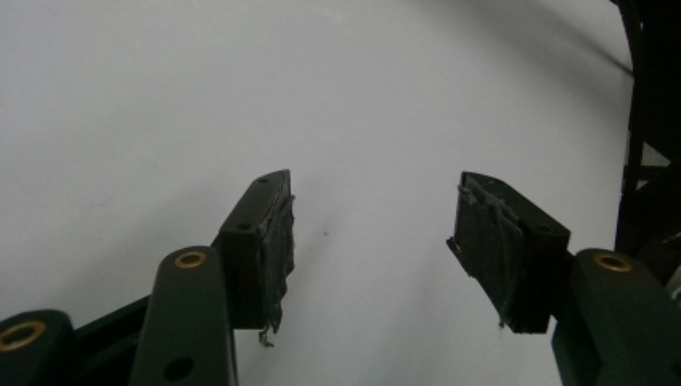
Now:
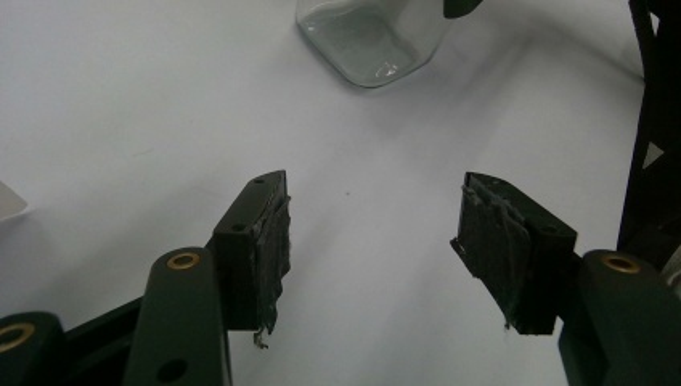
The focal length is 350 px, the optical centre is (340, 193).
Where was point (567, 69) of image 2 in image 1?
[553, 65]
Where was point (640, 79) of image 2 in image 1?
[628, 72]
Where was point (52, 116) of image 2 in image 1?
out of view
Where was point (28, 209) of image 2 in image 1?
out of view
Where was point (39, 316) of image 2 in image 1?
on the gripper
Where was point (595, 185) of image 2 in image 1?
[587, 187]
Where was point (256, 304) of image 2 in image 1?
on the gripper
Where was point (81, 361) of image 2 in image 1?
on the gripper
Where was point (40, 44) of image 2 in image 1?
out of view
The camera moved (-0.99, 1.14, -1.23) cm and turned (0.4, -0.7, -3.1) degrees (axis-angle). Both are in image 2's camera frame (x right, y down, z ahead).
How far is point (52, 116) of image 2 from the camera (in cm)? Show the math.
In image 1: out of view, so can't triangulate
Depth by eye ≈ 14.1 cm
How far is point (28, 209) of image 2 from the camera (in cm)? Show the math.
In image 1: out of view, so can't triangulate
Depth by eye ≈ 12.4 cm
